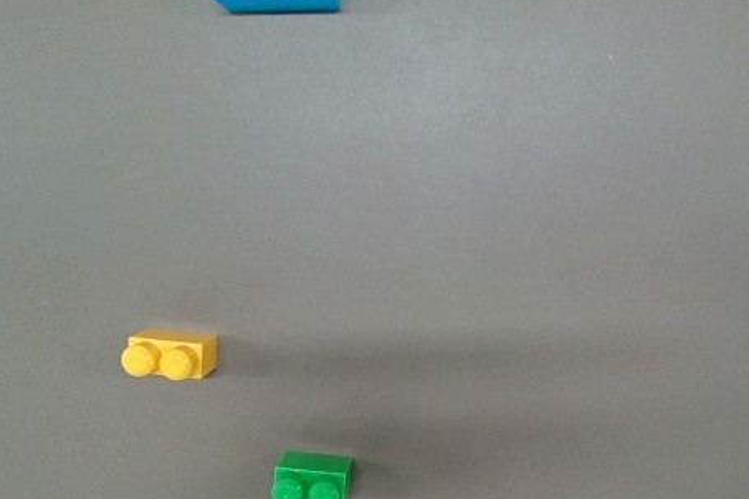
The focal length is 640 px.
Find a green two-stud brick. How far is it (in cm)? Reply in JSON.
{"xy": [318, 479], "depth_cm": 56.2}
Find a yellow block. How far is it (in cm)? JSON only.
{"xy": [177, 356], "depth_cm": 53.0}
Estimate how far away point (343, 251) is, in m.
0.562
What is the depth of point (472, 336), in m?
0.578
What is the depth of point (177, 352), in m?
0.532
